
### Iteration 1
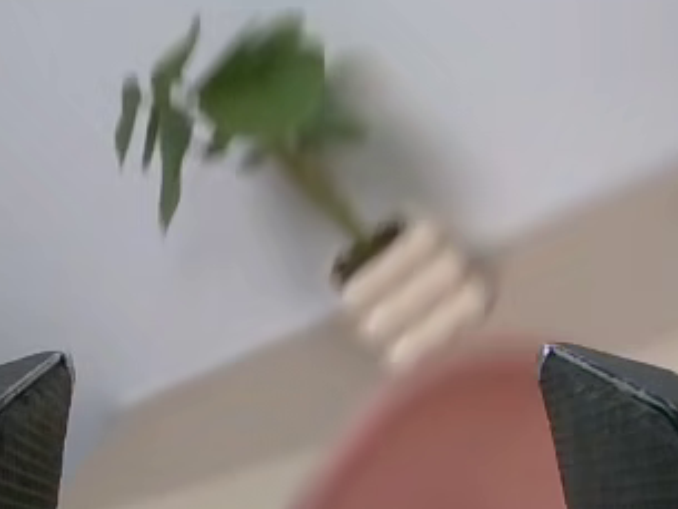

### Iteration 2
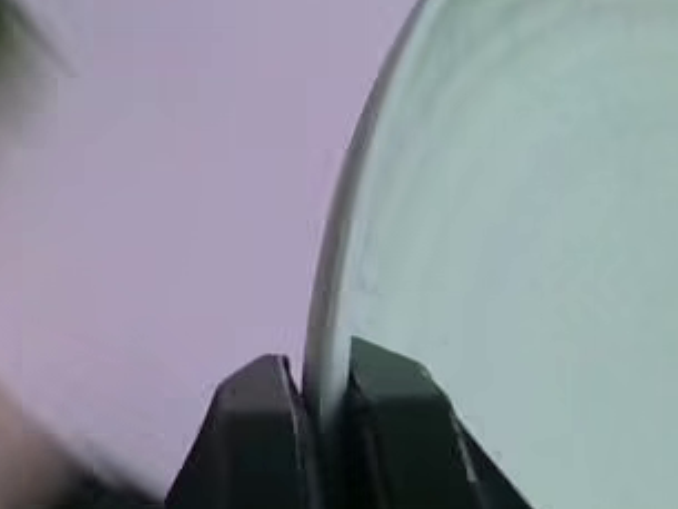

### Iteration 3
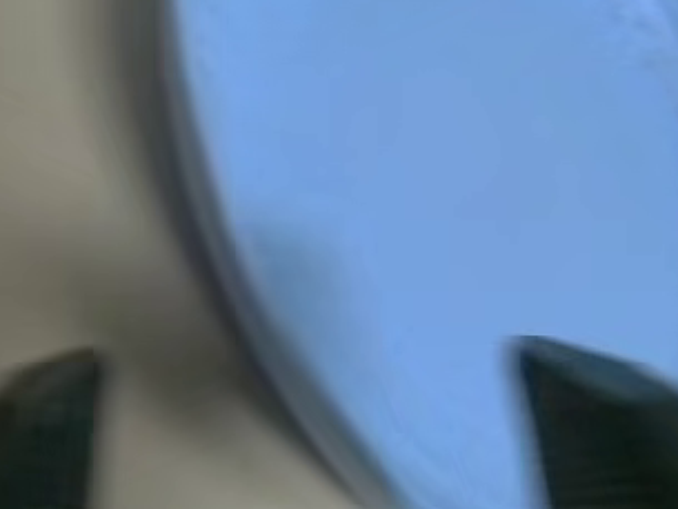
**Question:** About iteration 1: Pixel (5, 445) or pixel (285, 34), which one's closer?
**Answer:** pixel (5, 445)

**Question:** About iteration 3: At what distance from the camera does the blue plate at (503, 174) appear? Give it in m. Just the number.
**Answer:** 0.200

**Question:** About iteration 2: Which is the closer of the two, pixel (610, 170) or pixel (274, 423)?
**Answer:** pixel (274, 423)

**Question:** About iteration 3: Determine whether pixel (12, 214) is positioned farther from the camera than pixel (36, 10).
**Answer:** No.

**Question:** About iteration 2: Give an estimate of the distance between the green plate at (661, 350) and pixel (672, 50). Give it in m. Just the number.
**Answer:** 0.051

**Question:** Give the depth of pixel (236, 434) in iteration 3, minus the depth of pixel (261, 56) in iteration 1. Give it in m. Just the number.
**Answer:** -0.486

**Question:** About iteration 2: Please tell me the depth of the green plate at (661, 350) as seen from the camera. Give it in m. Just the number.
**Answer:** 0.145

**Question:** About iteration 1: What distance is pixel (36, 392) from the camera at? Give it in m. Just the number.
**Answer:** 0.085

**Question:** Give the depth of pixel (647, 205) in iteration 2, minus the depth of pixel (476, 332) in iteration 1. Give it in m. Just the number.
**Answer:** -0.508

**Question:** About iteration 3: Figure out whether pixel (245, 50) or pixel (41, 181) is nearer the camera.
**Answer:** pixel (41, 181)

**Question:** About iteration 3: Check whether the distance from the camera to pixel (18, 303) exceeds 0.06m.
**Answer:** Yes.

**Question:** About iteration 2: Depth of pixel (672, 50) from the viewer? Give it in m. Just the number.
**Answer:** 0.158

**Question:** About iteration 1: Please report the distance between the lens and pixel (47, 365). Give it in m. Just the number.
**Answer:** 0.091

